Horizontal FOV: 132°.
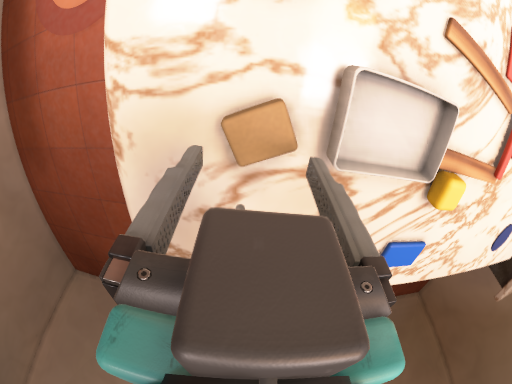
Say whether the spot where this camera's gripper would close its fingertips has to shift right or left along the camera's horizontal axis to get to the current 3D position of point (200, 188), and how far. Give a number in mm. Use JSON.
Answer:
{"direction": "left", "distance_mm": 63}

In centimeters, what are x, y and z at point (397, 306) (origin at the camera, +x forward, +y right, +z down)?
(205.8, 172.1, 139.3)

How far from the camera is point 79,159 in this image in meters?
1.172

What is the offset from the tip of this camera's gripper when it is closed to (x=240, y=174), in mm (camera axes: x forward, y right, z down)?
(71, -17, 5)

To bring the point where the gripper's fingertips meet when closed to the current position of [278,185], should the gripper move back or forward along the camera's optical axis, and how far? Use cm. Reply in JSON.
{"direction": "forward", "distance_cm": 7.8}

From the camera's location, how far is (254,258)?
0.129 ft

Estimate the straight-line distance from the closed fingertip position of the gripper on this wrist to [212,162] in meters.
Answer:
0.078

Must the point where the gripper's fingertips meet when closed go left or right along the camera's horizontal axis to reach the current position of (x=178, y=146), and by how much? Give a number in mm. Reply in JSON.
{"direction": "left", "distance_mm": 81}

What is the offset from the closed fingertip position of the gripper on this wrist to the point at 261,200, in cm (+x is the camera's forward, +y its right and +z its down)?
(9.0, 0.7, 3.4)

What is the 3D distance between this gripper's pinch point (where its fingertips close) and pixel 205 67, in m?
0.100

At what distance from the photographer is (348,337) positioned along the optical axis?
27 millimetres

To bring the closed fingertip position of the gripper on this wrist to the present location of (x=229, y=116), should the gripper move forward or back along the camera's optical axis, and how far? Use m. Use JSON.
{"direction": "forward", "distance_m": 0.021}

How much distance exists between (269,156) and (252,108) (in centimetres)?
4.7

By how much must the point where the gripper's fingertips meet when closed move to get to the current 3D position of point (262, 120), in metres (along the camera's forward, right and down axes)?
(0.015, 0.006, -0.037)

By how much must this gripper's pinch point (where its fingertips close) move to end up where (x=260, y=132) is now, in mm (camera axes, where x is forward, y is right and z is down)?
(22, 4, -28)

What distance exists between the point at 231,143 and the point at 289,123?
0.179 ft

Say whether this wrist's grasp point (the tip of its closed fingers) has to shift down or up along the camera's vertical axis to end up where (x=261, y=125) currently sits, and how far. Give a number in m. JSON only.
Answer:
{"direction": "up", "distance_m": 0.033}

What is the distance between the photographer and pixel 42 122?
0.992m

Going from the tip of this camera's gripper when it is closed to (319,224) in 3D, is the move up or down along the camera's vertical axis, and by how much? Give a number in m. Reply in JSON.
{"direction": "down", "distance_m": 0.031}

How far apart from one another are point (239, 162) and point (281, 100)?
0.069 metres
